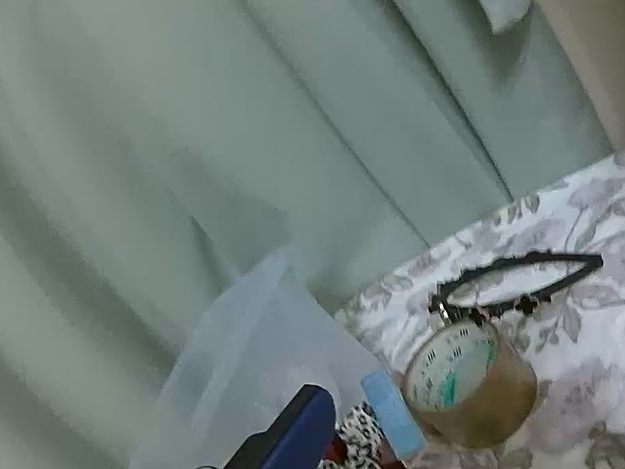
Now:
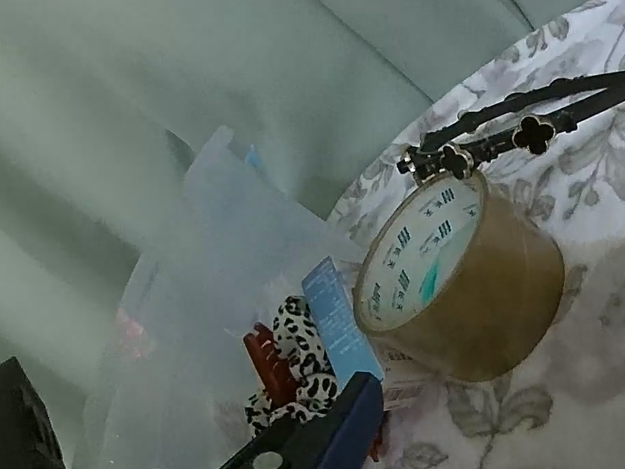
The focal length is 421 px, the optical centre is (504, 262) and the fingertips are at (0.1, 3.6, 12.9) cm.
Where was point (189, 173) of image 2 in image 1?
[243, 278]
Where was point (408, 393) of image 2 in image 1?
[429, 458]
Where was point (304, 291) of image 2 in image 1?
[363, 387]
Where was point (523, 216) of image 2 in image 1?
[511, 347]
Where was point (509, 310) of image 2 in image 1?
[506, 404]
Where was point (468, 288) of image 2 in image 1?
[485, 391]
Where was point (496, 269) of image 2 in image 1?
[501, 381]
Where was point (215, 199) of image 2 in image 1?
[265, 304]
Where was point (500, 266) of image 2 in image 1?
[503, 379]
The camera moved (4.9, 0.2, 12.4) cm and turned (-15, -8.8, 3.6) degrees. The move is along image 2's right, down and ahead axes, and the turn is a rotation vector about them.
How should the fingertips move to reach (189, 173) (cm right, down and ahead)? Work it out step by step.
Same point in image 1: (243, 278)
Lens distortion: too large to triangulate
Depth: about 21.4 cm
Right of the camera: about -20.7 cm
Down from the camera: about -5.9 cm
Offset = (right, down, depth) - fingertips = (-20.7, -5.9, 21.4) - (0.1, 3.6, 12.9) = (-20.8, -9.5, 8.5) cm
Between the fingers? no
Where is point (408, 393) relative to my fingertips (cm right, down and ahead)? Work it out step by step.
Same point in image 1: (429, 458)
Lens distortion: significant, but it mostly cancels in the depth
Without the rotation = (429, 458) rotated by (15, 8.8, -3.6) degrees = (506, 336)
Parallax in x = 506 - 408 = 98 px
Pixels from centre = 506 - 504 = 2 px
Depth = (focal length * move right - pixels from centre * move ahead) / parallax = (421 * 4.9 - 2 * 12.4) / 98 = (2062.9 - 24.8) / 98 = 2038.1 / 98 = 20.8 cm
Right of the camera: about -5.0 cm
Down from the camera: about 6.8 cm
Offset = (right, down, depth) - fingertips = (-5.0, 6.8, 20.8) - (0.1, 3.6, 12.9) = (-5.1, 3.2, 7.9) cm
Between the fingers? no
